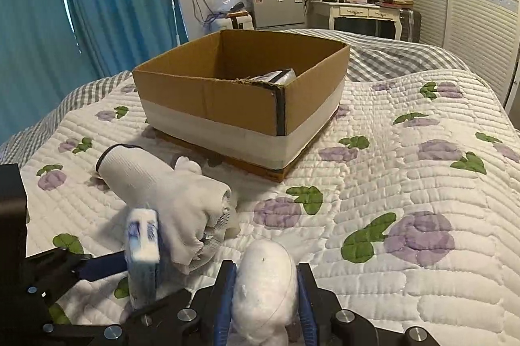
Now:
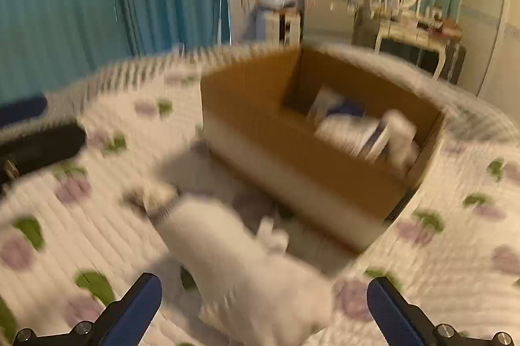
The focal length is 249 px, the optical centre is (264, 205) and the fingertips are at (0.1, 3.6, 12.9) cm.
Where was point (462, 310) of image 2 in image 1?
[386, 198]
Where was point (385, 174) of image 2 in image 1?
[255, 83]
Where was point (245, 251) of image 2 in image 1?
[156, 170]
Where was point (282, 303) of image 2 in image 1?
[177, 195]
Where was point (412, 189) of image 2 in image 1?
[293, 98]
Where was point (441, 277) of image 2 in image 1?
[364, 178]
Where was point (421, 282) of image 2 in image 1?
[344, 187]
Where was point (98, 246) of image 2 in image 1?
[72, 216]
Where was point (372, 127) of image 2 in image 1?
[278, 72]
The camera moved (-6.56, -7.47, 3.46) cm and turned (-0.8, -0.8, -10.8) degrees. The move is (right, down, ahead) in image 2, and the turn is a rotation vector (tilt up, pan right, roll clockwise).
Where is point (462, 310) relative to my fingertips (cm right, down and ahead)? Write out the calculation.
Same point in image 1: (386, 198)
Lens distortion: too large to triangulate
Estimated depth: about 13.8 cm
Right of the camera: about 16.0 cm
Down from the camera: about 8.6 cm
From the fingertips = (right, down, depth) - fingertips = (16.0, 8.6, 13.8) - (0.1, 3.6, 12.9) = (15.9, 5.0, 0.9) cm
Between the fingers? no
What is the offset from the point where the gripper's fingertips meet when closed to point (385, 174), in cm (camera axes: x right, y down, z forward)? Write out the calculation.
Same point in image 1: (255, 83)
Lens distortion: too large to triangulate
Estimated depth: about 14.7 cm
Right of the camera: about 7.9 cm
Down from the camera: about -2.0 cm
From the fingertips = (right, down, depth) - fingertips = (7.9, -2.0, 14.7) - (0.1, 3.6, 12.9) = (7.8, -5.6, 1.8) cm
Between the fingers? no
